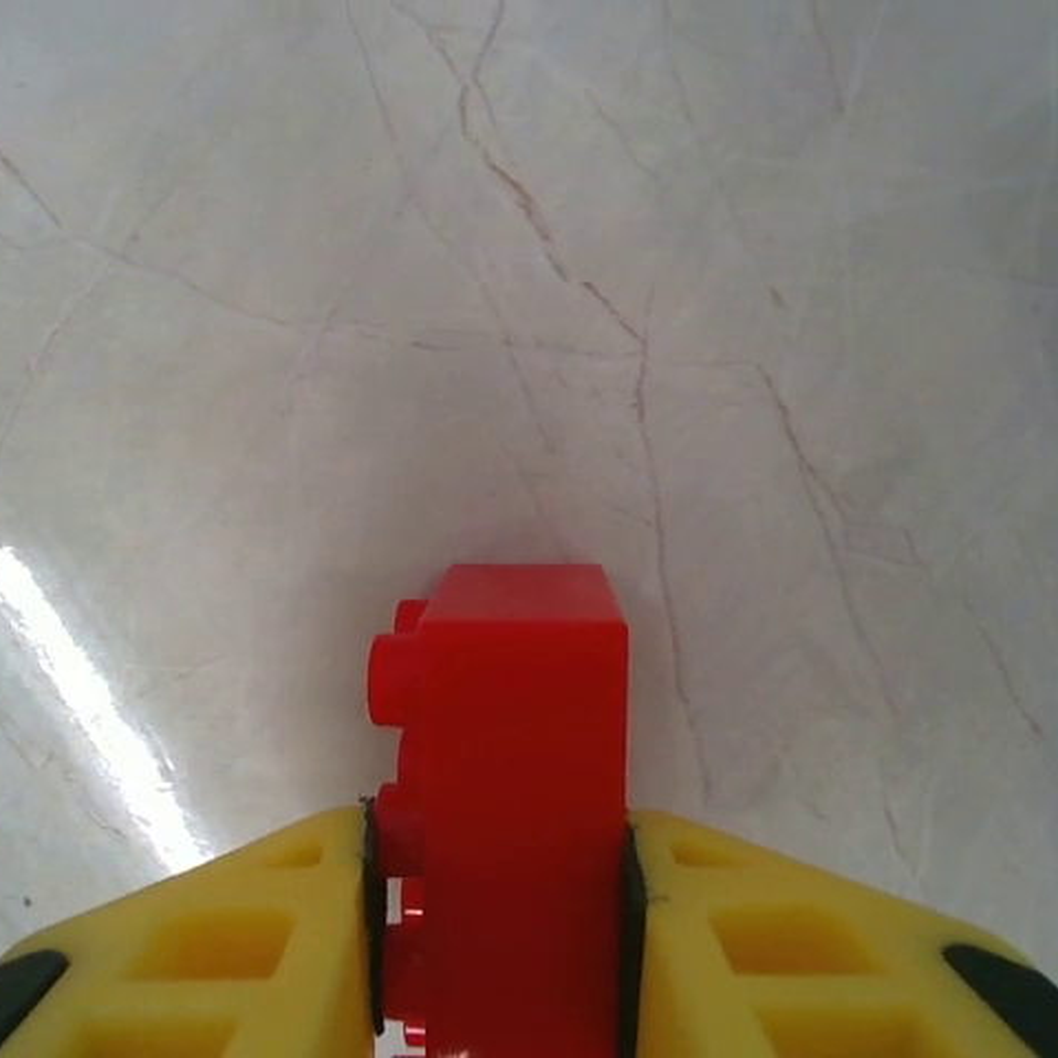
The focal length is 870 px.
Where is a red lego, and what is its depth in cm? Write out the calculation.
Position in the image: (499, 673)
Edge pixels: (375, 812), (624, 812)
Size in the image = 624 - 375 = 249 px
Actual size ~ 2.5 cm
Distance = focal length * actual size / size in the image = 870 * 2.5 / 249 = 8.7 cm
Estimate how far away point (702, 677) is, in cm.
11.2
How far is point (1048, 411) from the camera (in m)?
0.11
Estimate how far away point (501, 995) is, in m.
0.08
